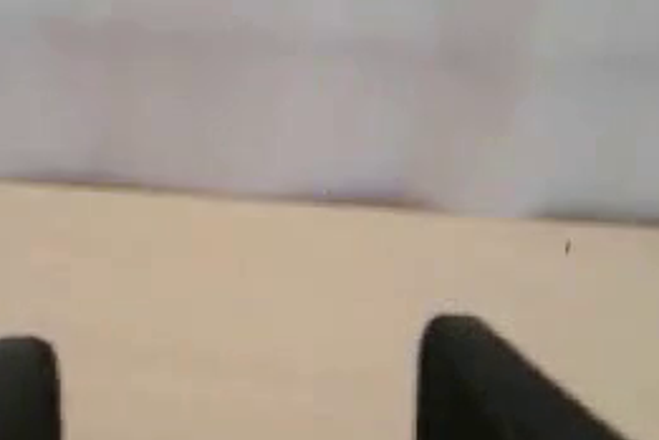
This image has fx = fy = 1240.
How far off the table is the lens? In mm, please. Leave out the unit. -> 458
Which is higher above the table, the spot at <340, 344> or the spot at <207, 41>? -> spot at <207, 41>
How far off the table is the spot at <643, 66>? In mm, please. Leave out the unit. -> 109
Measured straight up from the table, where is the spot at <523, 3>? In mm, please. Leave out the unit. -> 144
